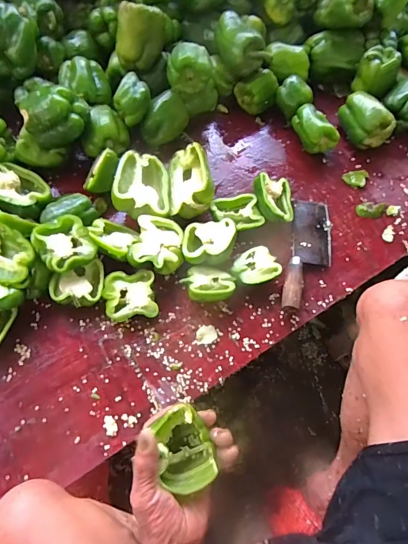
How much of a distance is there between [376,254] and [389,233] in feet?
0.185

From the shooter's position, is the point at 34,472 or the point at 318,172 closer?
the point at 34,472

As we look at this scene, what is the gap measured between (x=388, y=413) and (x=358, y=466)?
8.5cm

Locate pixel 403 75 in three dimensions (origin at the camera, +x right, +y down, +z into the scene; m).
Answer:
(0.403, -0.395, 0.765)

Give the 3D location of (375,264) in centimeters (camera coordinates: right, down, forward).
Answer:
(29.7, -1.3, 64.7)

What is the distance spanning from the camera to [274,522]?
0.614 metres

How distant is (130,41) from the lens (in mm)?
662

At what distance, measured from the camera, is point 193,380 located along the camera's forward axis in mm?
531

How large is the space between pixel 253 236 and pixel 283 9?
0.463 m

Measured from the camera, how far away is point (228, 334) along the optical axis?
56.6 centimetres

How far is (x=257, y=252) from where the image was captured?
0.611 metres

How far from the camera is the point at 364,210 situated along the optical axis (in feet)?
2.258

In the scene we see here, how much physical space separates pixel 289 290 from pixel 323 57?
1.672 ft

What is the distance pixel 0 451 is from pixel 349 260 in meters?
0.597

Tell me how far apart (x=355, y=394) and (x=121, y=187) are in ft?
1.564

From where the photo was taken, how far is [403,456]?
41.9 centimetres

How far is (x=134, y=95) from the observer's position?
2.075ft

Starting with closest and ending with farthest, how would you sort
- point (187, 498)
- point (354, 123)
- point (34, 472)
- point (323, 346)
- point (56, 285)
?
point (187, 498) → point (34, 472) → point (56, 285) → point (354, 123) → point (323, 346)

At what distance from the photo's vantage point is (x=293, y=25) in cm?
77.2

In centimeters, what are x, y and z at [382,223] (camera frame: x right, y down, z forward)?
(32.7, -8.8, 68.7)

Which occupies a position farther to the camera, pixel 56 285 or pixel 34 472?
pixel 56 285

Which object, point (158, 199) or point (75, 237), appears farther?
point (158, 199)

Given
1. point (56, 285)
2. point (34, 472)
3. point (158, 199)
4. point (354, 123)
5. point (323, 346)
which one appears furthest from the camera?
point (323, 346)
